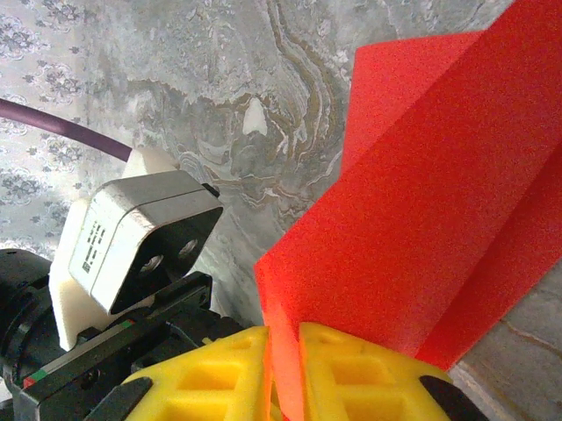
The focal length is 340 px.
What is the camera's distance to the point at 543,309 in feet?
0.25

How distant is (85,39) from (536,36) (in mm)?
647

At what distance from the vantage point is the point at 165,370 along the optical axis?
6.7cm

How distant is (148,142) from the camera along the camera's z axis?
0.30 m

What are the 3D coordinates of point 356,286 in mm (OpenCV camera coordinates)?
(18, 18, 83)

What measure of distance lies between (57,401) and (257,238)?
96 millimetres

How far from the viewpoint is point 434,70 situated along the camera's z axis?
0.296ft

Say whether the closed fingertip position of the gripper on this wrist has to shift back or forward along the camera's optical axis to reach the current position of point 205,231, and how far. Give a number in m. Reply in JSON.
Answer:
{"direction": "forward", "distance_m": 0.037}

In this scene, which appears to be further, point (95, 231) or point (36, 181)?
point (36, 181)

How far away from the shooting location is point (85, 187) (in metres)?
0.62

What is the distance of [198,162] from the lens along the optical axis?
0.712 feet

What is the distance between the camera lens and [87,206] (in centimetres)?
10.4

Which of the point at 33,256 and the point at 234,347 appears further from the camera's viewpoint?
the point at 33,256

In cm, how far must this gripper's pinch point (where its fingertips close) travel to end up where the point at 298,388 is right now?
2.5

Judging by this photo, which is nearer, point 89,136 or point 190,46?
point 89,136

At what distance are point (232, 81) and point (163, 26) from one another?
123 millimetres

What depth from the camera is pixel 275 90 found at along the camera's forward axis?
150 millimetres

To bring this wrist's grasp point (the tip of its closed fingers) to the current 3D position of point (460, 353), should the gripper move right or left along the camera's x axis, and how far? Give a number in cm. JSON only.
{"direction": "right", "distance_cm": 4.5}

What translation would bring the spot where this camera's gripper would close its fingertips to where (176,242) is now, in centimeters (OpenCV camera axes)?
(-3.7, -2.5, 2.2)

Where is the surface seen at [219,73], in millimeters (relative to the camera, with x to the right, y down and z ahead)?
(-35, -76, 189)

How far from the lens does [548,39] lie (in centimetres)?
6.5

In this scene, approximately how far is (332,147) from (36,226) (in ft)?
2.12

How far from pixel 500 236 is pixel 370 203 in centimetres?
3.1

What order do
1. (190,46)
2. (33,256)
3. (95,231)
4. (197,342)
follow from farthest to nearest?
(190,46), (33,256), (197,342), (95,231)

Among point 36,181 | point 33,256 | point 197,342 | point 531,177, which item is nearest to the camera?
point 531,177

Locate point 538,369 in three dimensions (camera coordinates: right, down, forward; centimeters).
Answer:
(5.8, 3.6, 7.7)

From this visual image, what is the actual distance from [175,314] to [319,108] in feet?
0.35
